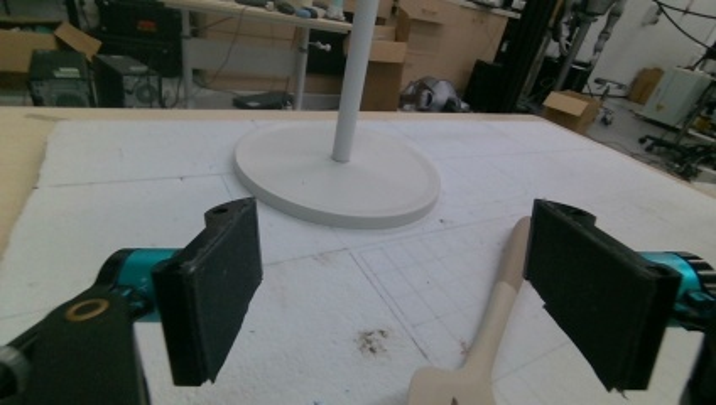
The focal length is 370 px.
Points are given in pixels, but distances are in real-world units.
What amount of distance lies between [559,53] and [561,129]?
3.33m

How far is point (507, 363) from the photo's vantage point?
0.21m

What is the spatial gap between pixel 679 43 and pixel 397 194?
18.904ft

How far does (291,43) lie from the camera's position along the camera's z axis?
85.29 inches

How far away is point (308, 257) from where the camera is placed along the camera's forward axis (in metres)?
0.26

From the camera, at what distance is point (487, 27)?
3233 mm

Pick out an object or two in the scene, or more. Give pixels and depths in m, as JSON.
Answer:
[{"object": "handle", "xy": [497, 296], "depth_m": 0.250}]

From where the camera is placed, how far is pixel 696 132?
12.086 feet

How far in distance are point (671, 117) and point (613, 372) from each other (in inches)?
207.91

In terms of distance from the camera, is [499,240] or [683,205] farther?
[683,205]

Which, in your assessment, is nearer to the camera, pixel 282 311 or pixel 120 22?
pixel 282 311

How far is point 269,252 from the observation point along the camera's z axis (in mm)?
258

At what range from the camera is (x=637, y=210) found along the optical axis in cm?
44.5

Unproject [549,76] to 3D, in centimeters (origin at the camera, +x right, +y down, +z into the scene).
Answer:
(184.0, -121.2, 350.6)

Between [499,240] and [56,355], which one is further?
[499,240]

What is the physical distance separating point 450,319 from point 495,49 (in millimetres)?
3714

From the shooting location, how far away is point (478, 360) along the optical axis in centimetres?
20.8

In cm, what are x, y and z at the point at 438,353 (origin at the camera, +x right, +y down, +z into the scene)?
(4.6, 8.7, 21.1)
